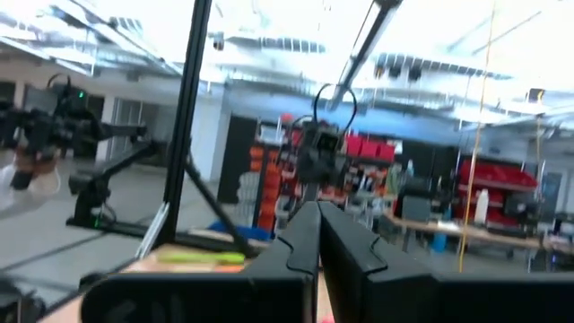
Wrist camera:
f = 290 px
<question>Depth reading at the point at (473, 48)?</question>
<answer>Approximately 3.76 m.</answer>
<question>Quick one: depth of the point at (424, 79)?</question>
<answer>Approximately 4.40 m.</answer>
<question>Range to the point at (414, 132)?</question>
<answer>Approximately 4.73 m.</answer>
